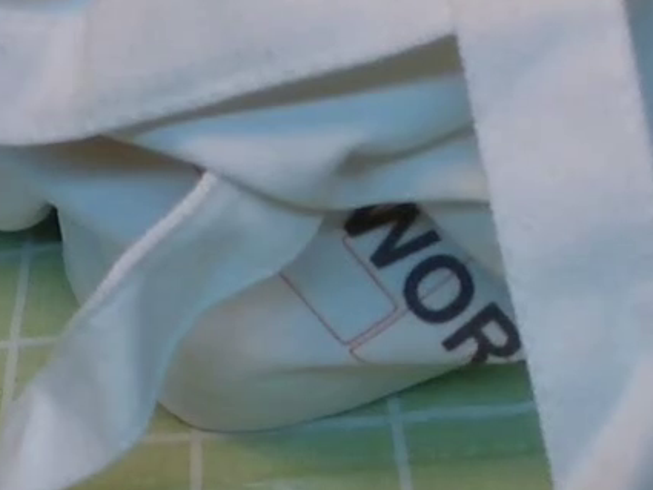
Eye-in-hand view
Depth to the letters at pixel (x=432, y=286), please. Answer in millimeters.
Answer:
Approx. 265 millimeters.
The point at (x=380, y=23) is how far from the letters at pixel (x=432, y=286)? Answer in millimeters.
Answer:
Approx. 72 millimeters.
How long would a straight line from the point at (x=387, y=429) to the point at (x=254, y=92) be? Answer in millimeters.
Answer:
Approx. 116 millimeters.
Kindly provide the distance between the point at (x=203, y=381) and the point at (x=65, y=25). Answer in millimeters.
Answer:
Approx. 90 millimeters.
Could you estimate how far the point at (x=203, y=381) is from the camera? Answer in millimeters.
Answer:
Approx. 290 millimeters.
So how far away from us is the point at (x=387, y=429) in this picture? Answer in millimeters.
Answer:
Approx. 307 millimeters.
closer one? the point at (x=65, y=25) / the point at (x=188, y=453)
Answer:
The point at (x=65, y=25).
